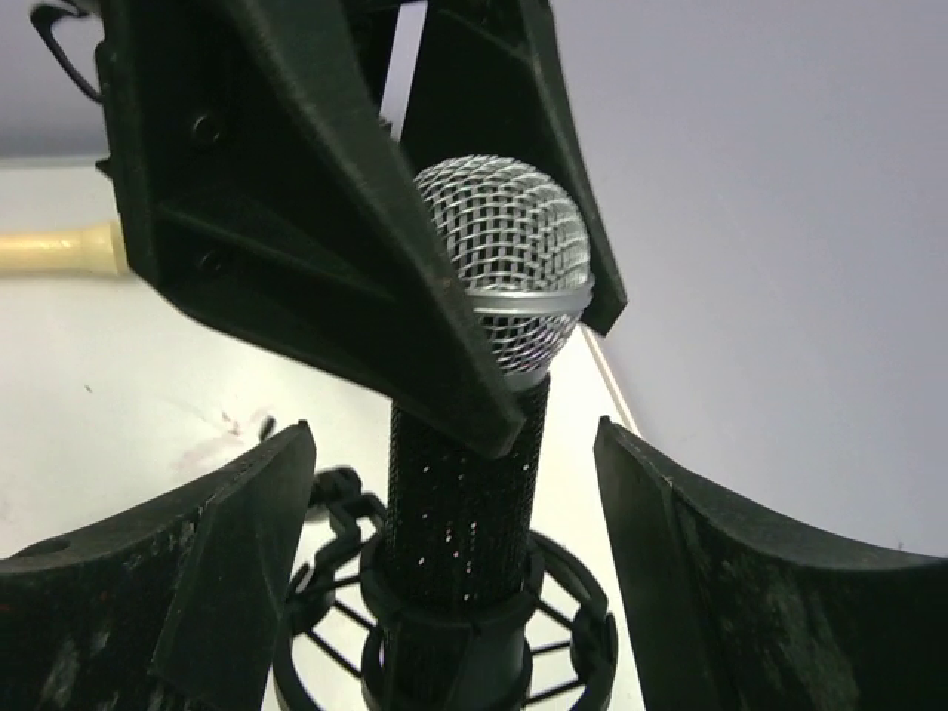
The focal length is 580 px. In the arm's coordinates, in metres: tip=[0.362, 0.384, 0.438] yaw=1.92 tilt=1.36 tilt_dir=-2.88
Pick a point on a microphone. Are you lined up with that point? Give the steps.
Microphone: pixel (455, 536)
Where the gripper would land if lowered straight down: (454, 435)
Error right in the picture ≈ 0.001 m
Error up in the picture ≈ -0.025 m
Picture right, in the arm's axes = (cos(yaw), sin(yaw)) = (cos(1.92), sin(1.92)) = (-0.342, 0.940)
Picture up, in the arm's axes = (-sin(yaw), cos(yaw)) = (-0.940, -0.342)
Move = error right * picture right + error up * picture up = 0.001 * (-0.342, 0.940) + (-0.025) * (-0.940, -0.342) = (0.023, 0.009) m
Goal = tip + move = (0.362, 0.384) + (0.023, 0.009) = (0.385, 0.393) m
Length of the move = sqrt(0.023^2 + 0.009^2) = 0.025 m
Lined up (within 0.02 m)? 0.025 >= 0.02, so no
